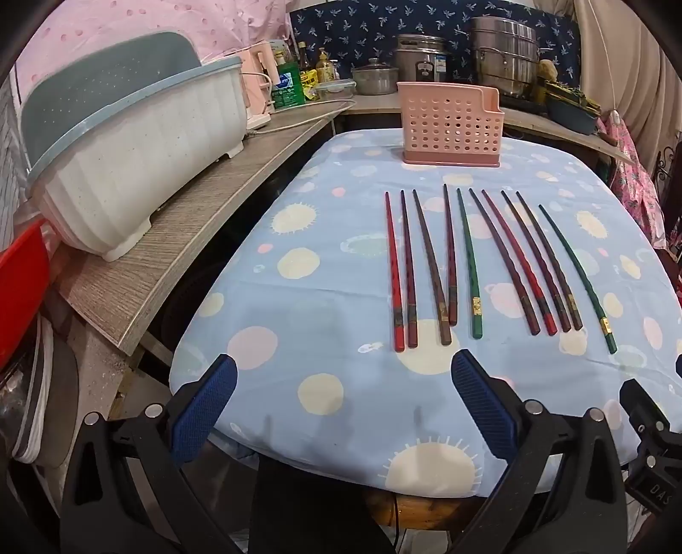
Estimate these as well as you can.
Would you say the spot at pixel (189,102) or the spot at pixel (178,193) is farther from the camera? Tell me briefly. That would be the spot at pixel (178,193).
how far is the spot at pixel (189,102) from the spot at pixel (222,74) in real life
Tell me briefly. Somewhere around 8.3 cm.
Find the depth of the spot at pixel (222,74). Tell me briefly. Estimated at 28.9 cm.
